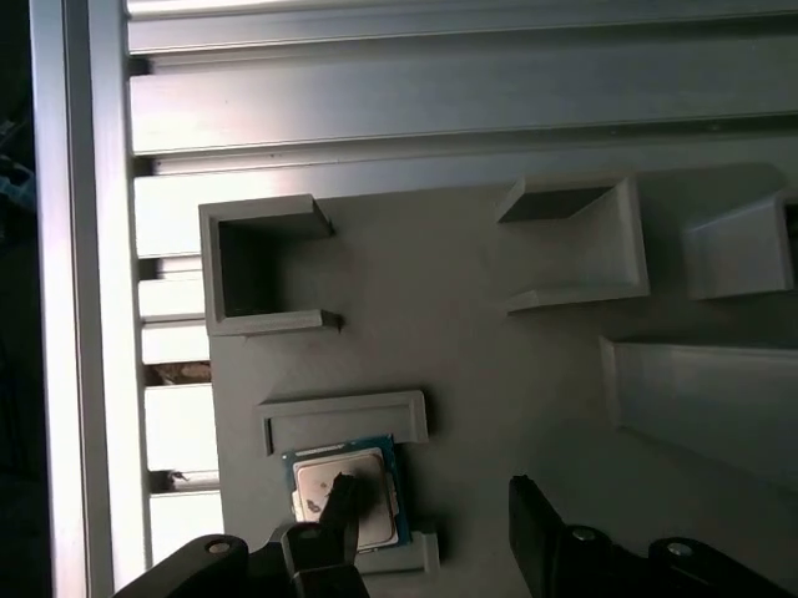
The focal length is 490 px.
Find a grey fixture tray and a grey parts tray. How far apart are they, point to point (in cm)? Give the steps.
Grey fixture tray: pixel (596, 208), depth: about 15.7 cm
Grey parts tray: pixel (738, 252), depth: about 15.6 cm
Gap in the image plane: about 4.8 cm
Depth gap = 15.7 - 15.6 = 0.1 cm
Distance = sqrt(gap in the image plane^2 + depth gap^2) = sqrt(4.8^2 + 0.1^2) = 4.8 cm
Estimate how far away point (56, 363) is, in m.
0.183
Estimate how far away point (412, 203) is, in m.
0.180
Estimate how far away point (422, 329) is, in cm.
17.8
